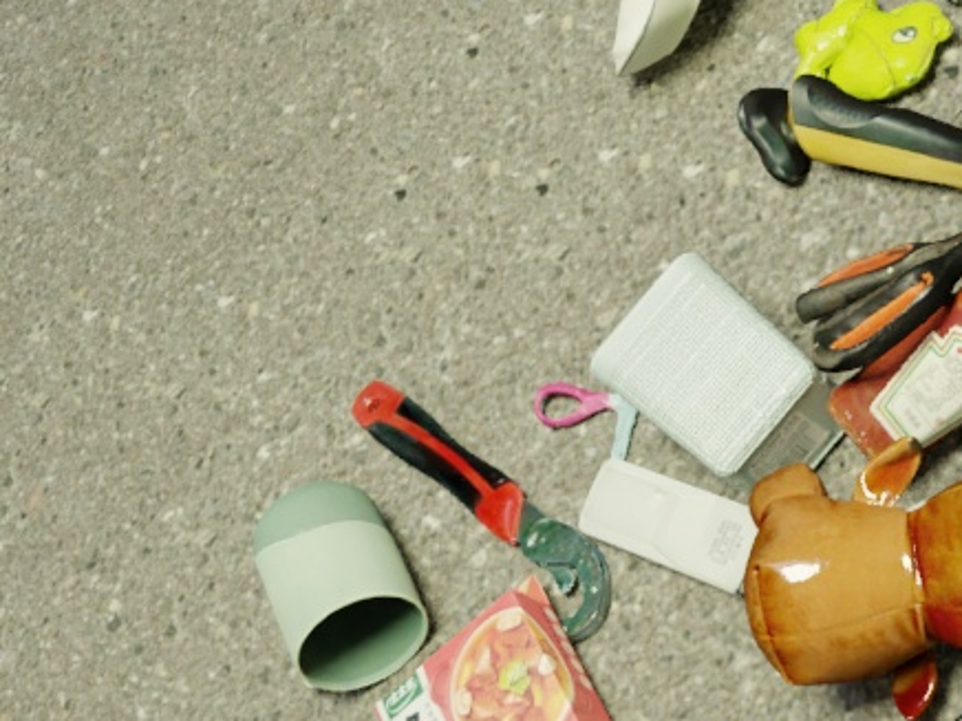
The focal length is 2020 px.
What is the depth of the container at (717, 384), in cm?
112.0
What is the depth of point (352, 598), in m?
1.187
